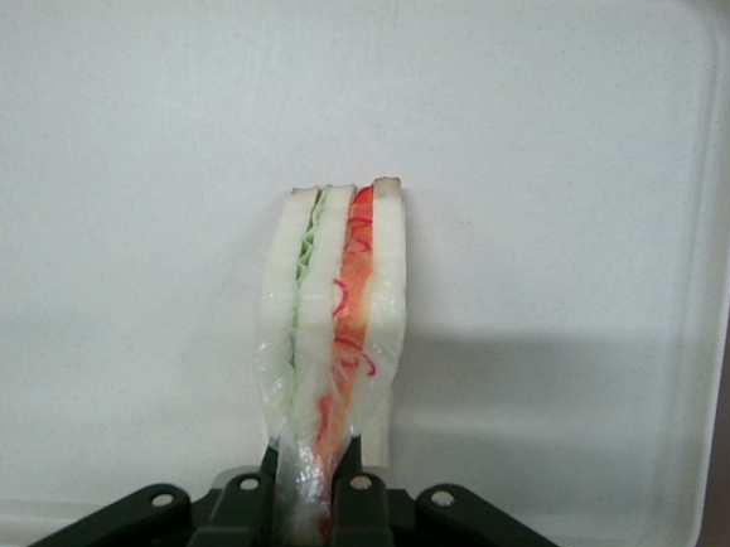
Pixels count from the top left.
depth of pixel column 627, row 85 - 8.2 inches
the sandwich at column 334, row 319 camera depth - 6.0 inches
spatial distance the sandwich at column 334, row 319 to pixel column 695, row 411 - 6.9 inches
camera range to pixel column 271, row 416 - 5.5 inches
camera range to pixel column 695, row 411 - 8.6 inches
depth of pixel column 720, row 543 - 8.8 inches
